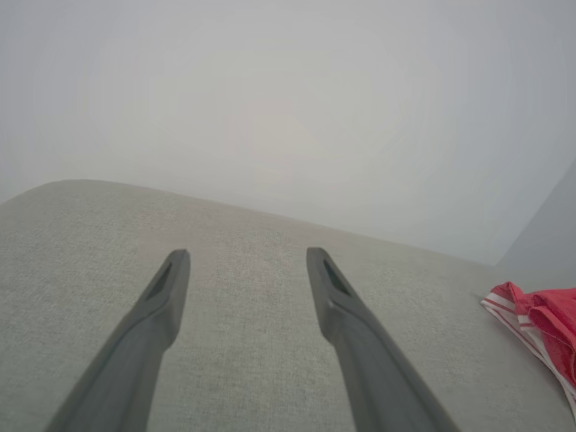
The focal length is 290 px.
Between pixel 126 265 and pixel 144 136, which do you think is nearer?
pixel 126 265

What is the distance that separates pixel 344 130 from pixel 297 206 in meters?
0.190

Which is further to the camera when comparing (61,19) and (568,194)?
(568,194)

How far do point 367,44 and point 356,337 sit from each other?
596 mm

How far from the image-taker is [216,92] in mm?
567

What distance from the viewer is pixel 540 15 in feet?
1.771

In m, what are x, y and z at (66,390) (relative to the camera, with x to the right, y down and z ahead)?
(-0.142, 0.113, 0.164)

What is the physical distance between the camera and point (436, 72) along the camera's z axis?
0.579m

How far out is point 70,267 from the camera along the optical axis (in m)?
0.252

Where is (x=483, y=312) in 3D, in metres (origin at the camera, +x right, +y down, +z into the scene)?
(0.230, 0.115, 0.362)

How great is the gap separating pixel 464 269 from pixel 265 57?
48.9 centimetres

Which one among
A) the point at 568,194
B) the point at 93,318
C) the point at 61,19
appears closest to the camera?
the point at 93,318

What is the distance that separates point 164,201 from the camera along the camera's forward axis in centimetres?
42.0

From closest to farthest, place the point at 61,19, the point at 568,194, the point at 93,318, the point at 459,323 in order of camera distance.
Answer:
the point at 93,318 < the point at 459,323 < the point at 61,19 < the point at 568,194

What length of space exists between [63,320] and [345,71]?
1.894 ft

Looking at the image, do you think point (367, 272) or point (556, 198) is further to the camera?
point (556, 198)

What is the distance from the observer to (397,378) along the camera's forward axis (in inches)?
2.44

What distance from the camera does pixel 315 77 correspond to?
1.868 ft

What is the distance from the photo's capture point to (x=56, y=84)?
533mm

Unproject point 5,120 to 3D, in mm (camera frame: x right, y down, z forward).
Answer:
(-602, -207, 552)

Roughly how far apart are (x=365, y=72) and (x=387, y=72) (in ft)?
0.135

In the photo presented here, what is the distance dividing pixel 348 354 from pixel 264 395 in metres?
0.164

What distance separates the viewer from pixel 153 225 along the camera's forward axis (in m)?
0.346
